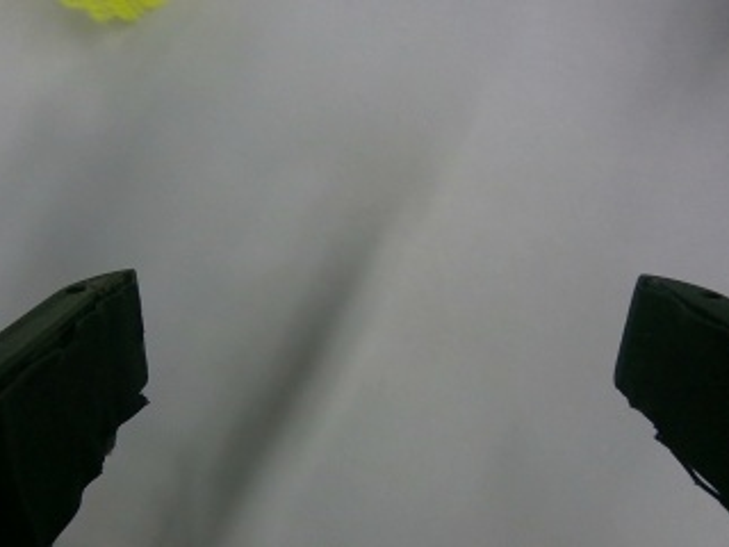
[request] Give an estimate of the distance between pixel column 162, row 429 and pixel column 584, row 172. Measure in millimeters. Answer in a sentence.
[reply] It comes to 184 millimeters.
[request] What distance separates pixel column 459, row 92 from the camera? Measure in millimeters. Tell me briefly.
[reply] Maybe 186 millimeters.
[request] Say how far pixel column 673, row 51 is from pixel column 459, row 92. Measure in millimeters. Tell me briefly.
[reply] Estimated: 90 millimeters.
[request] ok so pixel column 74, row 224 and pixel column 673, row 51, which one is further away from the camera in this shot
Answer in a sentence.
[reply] That's pixel column 673, row 51.
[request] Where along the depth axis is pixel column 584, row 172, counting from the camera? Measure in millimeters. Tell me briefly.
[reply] About 196 millimeters.
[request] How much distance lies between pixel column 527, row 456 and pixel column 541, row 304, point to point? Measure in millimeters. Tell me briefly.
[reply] About 60 millimeters.
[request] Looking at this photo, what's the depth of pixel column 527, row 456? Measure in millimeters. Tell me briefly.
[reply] Approximately 196 millimeters.
